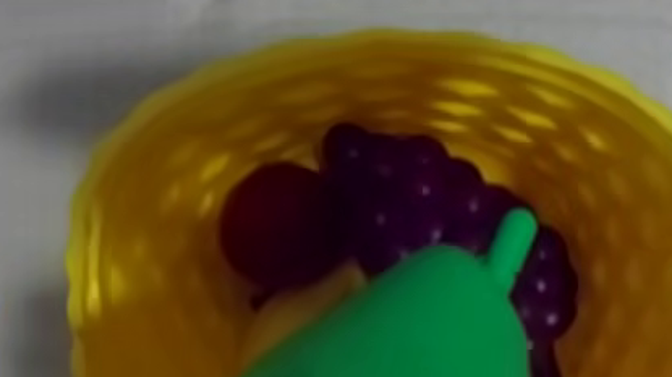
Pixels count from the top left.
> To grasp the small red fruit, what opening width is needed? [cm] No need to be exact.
Best guess: 5 centimetres.
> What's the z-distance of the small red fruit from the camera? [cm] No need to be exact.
24 centimetres.
